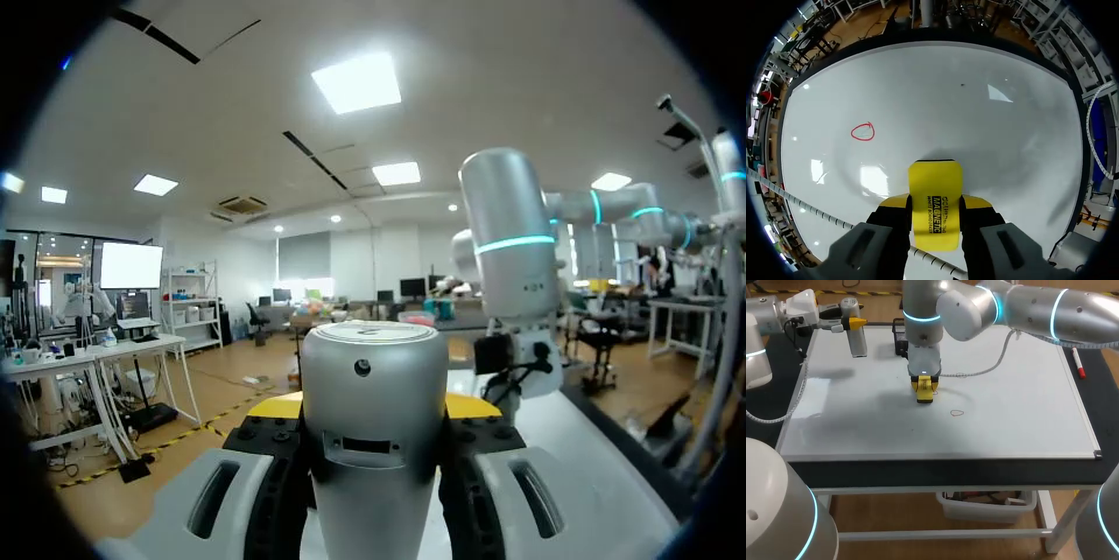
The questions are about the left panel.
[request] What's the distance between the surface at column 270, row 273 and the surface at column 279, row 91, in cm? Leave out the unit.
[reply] 481.5
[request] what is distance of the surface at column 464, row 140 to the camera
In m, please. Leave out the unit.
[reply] 2.337
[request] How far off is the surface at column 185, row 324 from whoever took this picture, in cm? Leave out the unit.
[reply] 320.8
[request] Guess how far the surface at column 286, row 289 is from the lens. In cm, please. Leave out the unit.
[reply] 540.0
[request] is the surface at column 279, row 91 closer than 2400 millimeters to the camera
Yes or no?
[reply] Yes.
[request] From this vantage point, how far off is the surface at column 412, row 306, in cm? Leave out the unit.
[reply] 474.3
